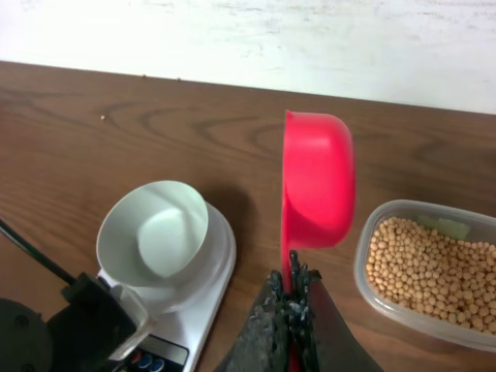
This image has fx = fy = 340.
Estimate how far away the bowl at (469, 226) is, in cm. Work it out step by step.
Actual size ≈ 12.2 cm
Opposite edges: (442, 339), (473, 212)
Size in pixels = √((473 - 442)² + (339 - 212)²) = 131 px
Distance from the camera = focal length · actual size / size in pixels = 340 · 12.2 / 131 = 31.7 cm
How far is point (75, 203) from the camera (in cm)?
48.5
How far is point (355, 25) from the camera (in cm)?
43.6
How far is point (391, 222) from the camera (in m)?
0.340
